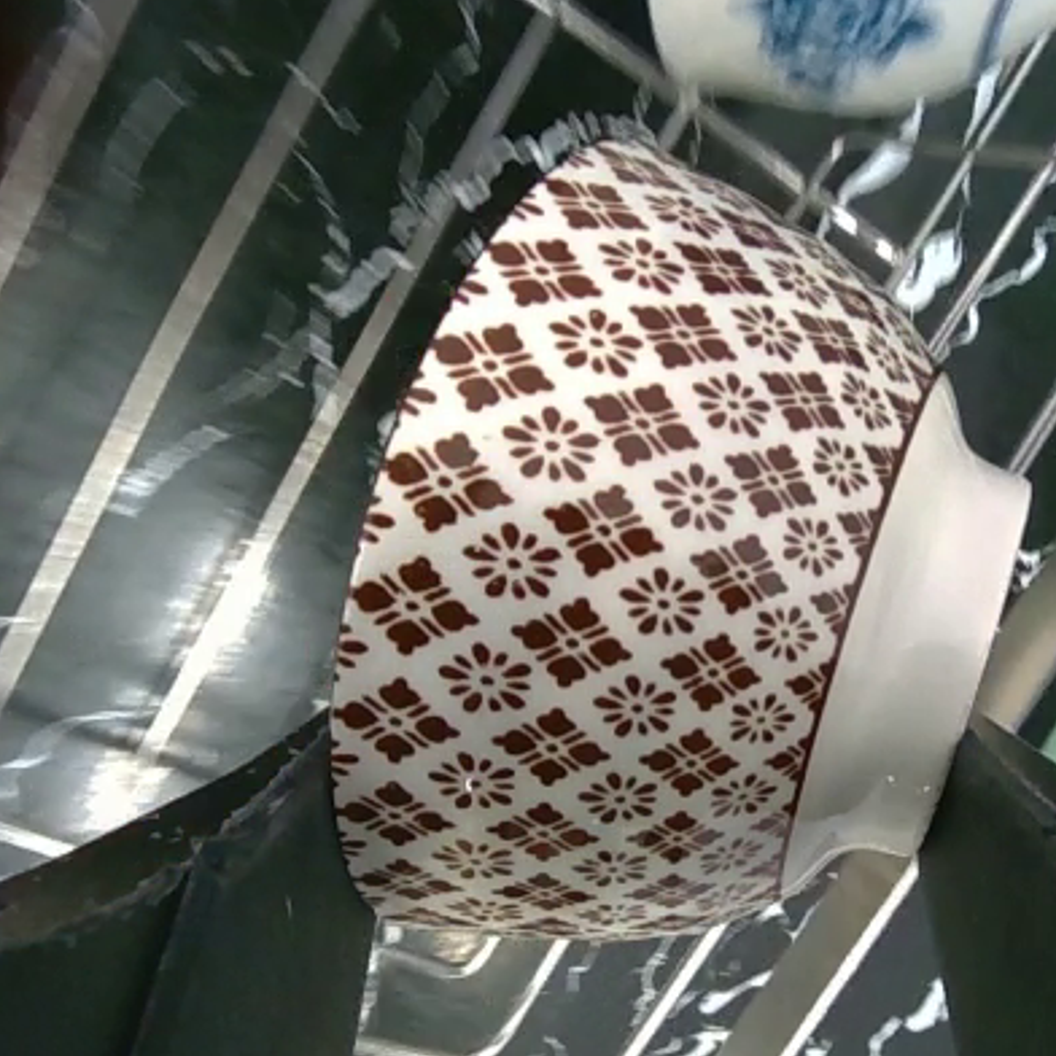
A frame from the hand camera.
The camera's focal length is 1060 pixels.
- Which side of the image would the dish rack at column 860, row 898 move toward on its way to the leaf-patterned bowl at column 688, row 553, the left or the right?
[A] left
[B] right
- A
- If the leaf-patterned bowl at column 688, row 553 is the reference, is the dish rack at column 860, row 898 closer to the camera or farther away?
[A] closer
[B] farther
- B
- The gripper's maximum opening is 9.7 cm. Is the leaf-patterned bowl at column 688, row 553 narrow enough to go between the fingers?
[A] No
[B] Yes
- B
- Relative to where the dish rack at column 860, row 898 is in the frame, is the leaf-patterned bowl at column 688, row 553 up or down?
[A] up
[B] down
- A
